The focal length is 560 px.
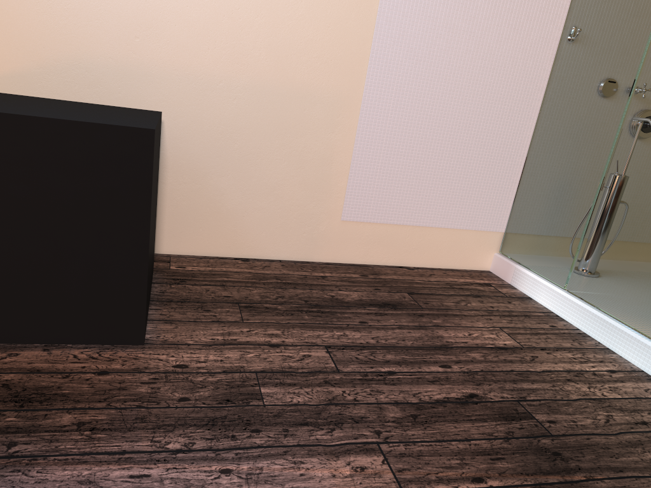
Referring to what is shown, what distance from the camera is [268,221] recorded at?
312cm

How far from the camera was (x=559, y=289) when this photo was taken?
2.97 metres

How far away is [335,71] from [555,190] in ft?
4.44

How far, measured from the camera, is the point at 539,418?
1921 mm

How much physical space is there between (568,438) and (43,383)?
5.46 ft

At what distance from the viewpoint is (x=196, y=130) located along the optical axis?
2.86 metres

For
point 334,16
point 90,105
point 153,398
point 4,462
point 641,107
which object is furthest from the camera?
point 334,16

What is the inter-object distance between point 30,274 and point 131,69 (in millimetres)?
1295

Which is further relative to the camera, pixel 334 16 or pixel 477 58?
pixel 477 58

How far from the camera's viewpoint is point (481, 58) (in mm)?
3083

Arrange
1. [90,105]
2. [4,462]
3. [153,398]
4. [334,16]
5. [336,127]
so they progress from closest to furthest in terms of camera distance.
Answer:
[4,462], [153,398], [90,105], [334,16], [336,127]

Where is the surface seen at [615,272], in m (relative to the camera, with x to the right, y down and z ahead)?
(1.35, 0.03, 2.62)

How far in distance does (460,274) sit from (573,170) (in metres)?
0.87

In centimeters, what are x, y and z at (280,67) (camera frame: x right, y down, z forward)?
(-23, -101, 286)

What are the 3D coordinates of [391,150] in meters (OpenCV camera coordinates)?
(0.37, -0.64, 3.14)

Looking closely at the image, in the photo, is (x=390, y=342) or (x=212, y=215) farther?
(x=212, y=215)

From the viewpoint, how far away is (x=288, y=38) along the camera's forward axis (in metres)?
2.82

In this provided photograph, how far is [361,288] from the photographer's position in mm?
2947

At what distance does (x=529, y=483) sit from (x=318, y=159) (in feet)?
6.55

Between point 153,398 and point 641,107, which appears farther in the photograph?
point 641,107

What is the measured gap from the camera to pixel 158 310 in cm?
234

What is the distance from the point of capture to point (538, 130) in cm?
326

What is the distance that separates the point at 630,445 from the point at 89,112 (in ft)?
7.14
